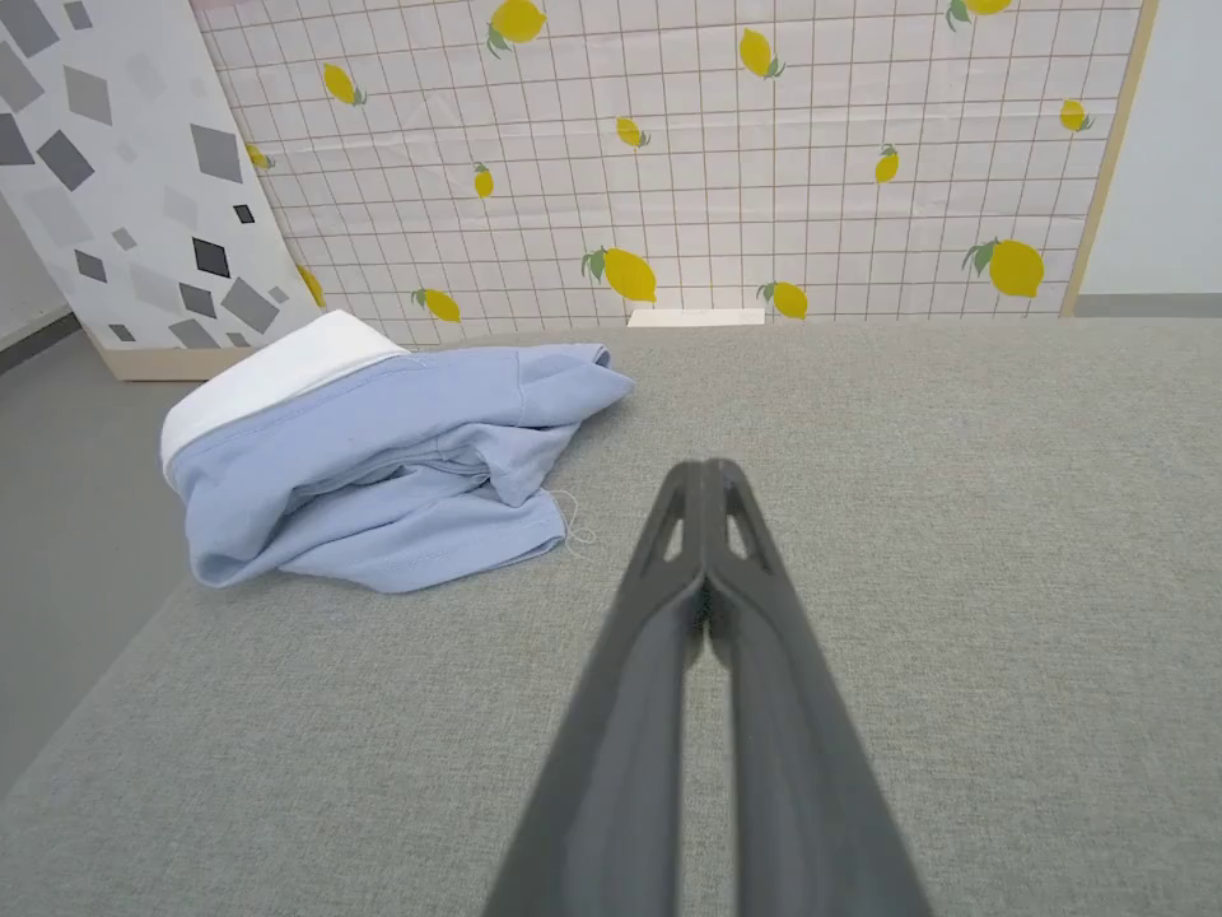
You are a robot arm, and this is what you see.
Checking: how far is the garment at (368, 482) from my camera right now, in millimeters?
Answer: Approximately 308mm.
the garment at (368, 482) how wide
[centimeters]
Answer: Approximately 12cm.
